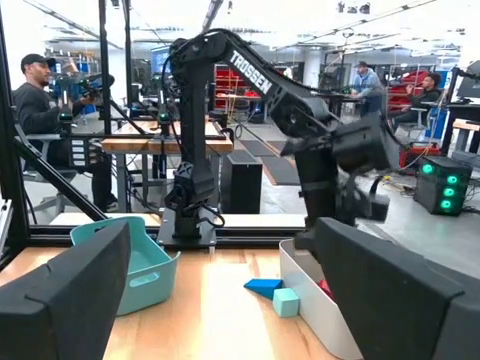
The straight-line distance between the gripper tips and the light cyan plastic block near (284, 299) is 43.3 centimeters.
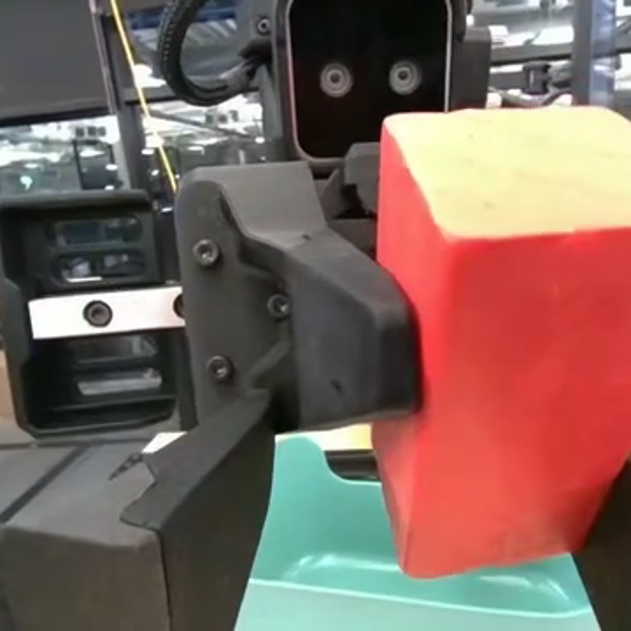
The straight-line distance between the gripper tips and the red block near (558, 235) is 6.5 centimeters.
